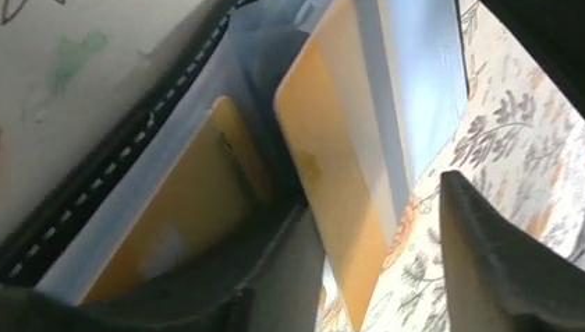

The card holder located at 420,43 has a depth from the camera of 0.158 m.
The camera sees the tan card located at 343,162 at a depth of 0.138 m.
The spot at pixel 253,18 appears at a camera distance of 0.114 m.
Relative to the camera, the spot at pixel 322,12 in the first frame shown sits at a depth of 0.115 m.
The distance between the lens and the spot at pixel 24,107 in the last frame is 0.092 m.
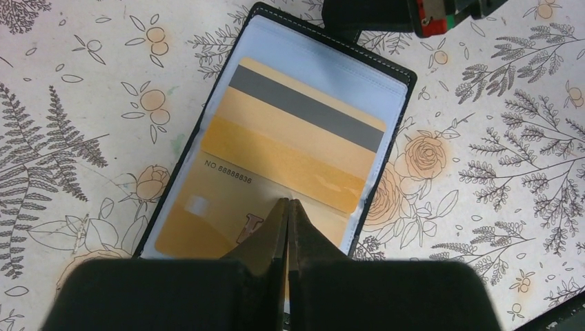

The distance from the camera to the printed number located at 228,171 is 0.144 m.
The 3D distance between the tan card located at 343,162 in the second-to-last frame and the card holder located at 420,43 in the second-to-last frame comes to 0.044 m.
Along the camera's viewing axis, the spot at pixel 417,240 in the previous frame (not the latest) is 0.232 m out.
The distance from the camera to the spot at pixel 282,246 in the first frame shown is 0.098 m.
